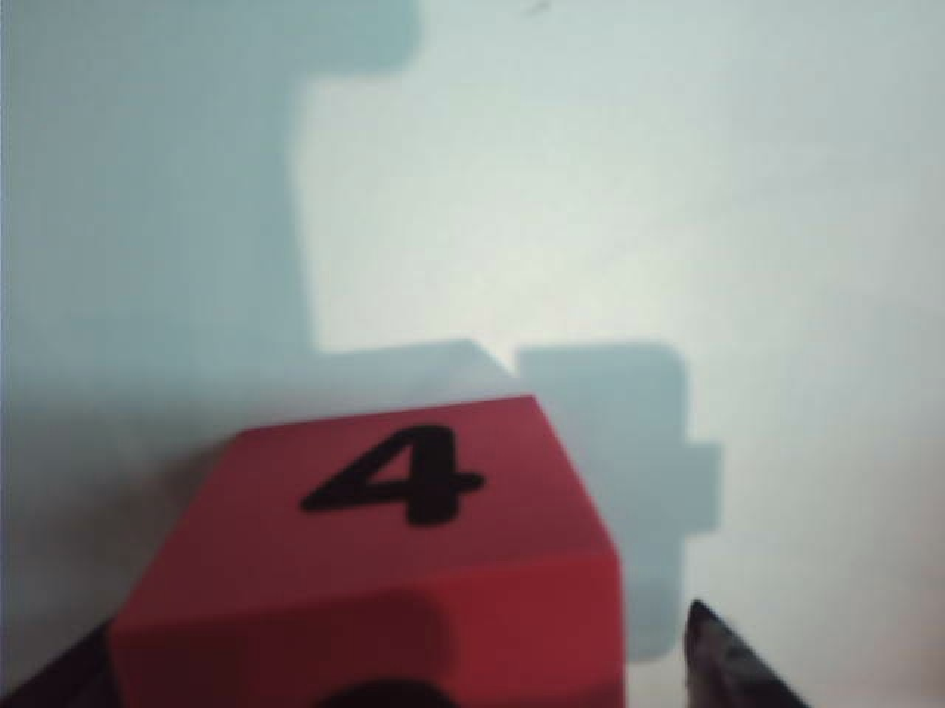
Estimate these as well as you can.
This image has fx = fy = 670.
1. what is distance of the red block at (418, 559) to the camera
2.8 inches.
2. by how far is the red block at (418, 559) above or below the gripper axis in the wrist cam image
1.0 inches up.
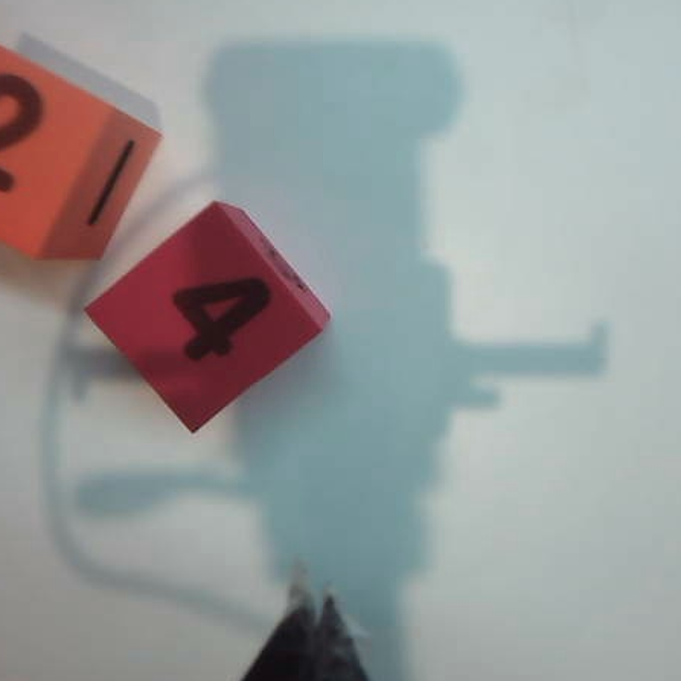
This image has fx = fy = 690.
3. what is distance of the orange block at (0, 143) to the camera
7.7 inches.
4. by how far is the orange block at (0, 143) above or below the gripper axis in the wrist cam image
1.1 inches up.
